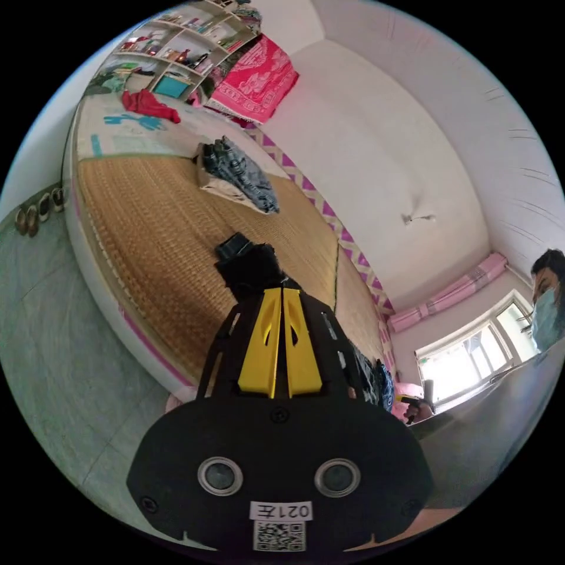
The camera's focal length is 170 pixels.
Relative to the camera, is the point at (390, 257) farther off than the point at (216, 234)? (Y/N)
Y
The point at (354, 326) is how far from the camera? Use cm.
Approximately 88.2 cm.
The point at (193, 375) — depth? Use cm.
About 21.6 cm from the camera.
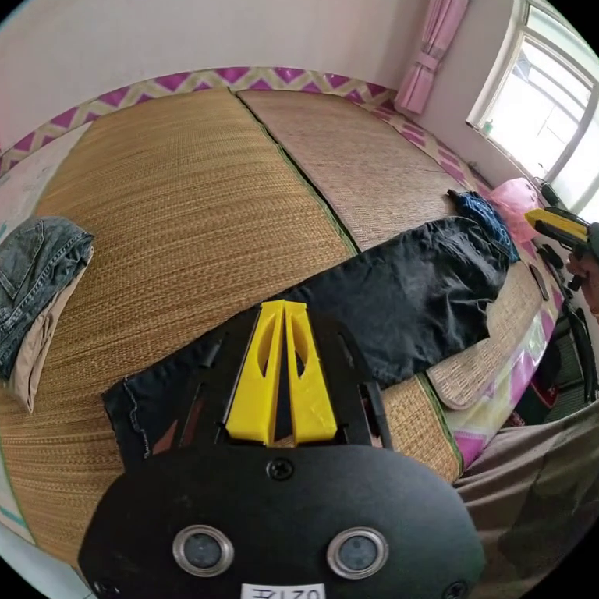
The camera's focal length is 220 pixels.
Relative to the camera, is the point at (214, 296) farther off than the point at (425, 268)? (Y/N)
N
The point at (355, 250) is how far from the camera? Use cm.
Approximately 44.3 cm.
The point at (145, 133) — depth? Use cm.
About 58.6 cm from the camera.
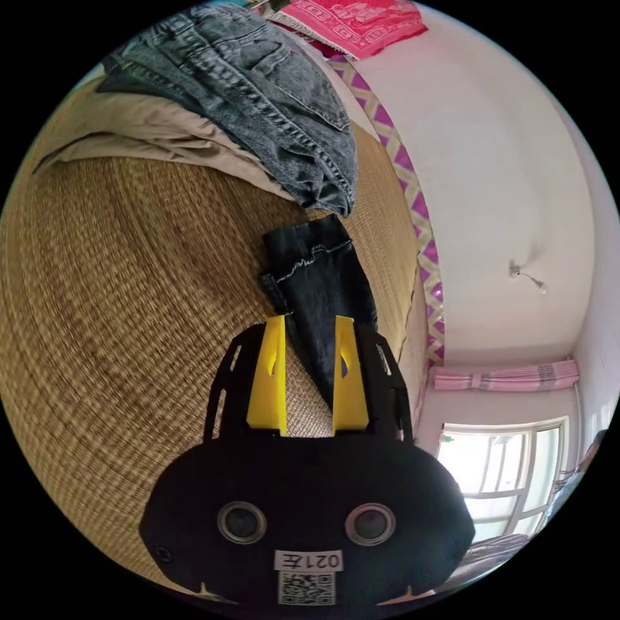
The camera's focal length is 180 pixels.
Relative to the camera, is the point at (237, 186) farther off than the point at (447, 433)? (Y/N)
N
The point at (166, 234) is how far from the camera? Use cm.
Approximately 10.4 cm.
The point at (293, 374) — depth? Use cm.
About 19.7 cm from the camera.
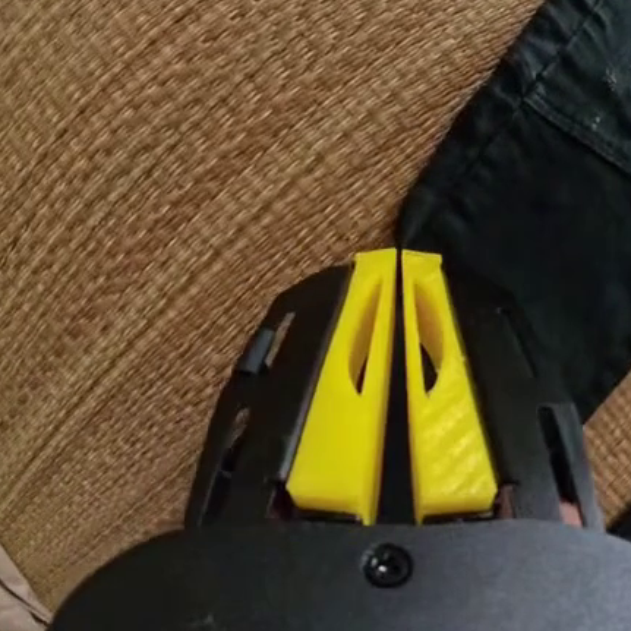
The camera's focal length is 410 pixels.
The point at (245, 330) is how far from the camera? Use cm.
Approximately 18.7 cm.
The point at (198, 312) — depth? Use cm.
About 18.5 cm from the camera.
